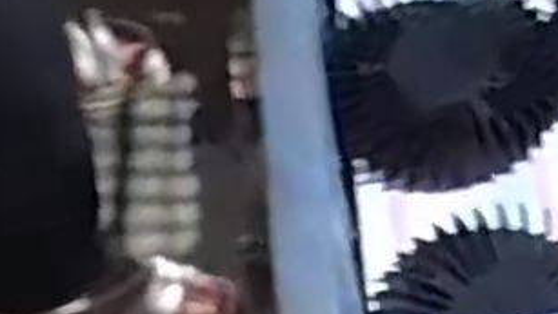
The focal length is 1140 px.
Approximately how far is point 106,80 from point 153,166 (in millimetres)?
91

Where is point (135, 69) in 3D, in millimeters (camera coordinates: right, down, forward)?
(-135, -82, 1102)

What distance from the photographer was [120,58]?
108.5 centimetres

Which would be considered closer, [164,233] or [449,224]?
[449,224]

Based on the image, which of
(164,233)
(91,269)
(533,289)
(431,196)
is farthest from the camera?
(164,233)

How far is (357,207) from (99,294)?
29.4cm

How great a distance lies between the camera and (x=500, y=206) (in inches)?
26.66

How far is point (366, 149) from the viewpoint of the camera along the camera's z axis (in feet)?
2.370

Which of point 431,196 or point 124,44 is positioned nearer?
point 431,196

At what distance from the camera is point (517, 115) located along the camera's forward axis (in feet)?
2.291

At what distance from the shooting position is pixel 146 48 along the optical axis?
1.107 meters

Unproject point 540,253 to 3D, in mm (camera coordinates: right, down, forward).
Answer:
(154, 56, 658)

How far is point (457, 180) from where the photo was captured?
70.1cm

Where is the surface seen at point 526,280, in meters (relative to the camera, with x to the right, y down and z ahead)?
(0.141, 0.071, 0.640)

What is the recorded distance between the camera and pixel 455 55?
0.716m

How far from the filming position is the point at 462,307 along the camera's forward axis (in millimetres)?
637

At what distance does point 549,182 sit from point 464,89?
3.10 inches

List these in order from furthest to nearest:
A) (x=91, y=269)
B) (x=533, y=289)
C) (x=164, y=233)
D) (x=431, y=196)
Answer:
1. (x=164, y=233)
2. (x=91, y=269)
3. (x=431, y=196)
4. (x=533, y=289)

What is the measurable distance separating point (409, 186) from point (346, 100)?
0.070 m

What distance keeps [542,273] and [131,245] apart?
1.597ft

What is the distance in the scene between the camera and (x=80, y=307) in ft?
3.017

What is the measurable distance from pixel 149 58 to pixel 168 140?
0.277 feet
